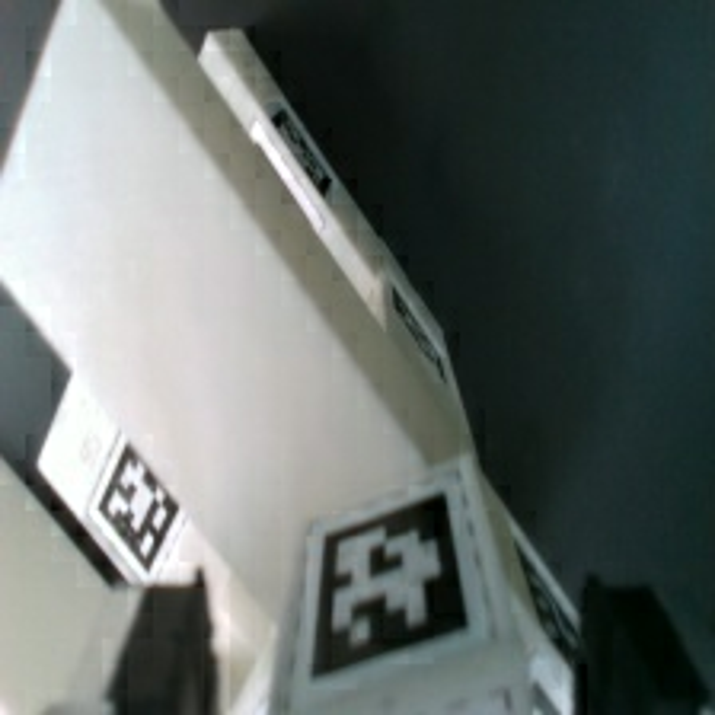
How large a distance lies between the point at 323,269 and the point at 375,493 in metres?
0.026

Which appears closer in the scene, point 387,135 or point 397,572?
point 397,572

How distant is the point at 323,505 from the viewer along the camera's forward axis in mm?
87

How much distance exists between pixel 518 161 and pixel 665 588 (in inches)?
4.54

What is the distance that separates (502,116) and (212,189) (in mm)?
122

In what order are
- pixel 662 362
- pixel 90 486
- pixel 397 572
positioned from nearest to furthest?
pixel 397 572 < pixel 90 486 < pixel 662 362

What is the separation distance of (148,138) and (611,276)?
16.0 cm

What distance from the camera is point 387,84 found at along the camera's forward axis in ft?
0.561

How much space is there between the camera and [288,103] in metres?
0.172

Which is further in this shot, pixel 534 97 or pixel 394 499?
pixel 534 97

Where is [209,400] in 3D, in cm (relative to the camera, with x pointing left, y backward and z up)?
(2.6, -8.4, -0.5)

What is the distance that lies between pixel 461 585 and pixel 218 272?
0.046 meters

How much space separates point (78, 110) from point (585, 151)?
0.156 meters

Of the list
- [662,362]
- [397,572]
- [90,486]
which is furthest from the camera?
[662,362]

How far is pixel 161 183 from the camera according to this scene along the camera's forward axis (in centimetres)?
7.8

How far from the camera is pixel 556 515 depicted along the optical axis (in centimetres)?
19.6

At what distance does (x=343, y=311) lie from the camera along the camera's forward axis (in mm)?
92

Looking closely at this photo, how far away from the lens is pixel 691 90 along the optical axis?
17.1 centimetres

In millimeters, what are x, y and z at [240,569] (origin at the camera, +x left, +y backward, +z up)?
(21, -89, -22)

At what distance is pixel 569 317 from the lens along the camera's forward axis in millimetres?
184

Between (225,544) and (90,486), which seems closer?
(225,544)

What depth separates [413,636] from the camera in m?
0.065

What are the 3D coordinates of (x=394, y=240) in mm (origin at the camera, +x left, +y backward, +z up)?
(-11, -179, 22)
